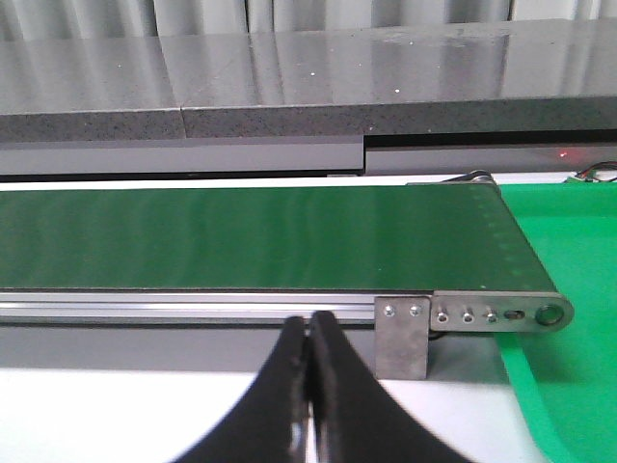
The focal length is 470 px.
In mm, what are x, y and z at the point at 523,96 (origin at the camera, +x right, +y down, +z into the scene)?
(246, -140, 542)

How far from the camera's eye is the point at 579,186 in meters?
0.479

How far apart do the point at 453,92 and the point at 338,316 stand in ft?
1.248

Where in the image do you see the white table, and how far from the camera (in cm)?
[117, 416], 30.7 cm

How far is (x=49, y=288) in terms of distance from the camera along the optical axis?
31.4 centimetres

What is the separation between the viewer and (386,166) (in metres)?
0.607

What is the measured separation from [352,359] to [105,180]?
62.3cm

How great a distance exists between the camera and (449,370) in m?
0.326

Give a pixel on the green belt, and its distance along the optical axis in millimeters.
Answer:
(252,236), 356 millimeters

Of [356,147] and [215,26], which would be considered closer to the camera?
[356,147]

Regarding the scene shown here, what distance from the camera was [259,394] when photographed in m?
0.079

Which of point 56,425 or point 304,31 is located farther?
point 304,31

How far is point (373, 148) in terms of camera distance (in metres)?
0.597

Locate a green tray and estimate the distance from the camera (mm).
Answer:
(569,387), 303 mm

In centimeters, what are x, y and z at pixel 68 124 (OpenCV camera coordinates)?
(-29.2, -11.8, 59.1)

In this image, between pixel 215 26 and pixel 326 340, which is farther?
pixel 215 26

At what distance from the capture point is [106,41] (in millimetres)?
1039

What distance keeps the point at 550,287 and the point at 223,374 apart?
0.723ft

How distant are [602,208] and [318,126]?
0.312 meters

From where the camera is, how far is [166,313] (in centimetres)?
31.1
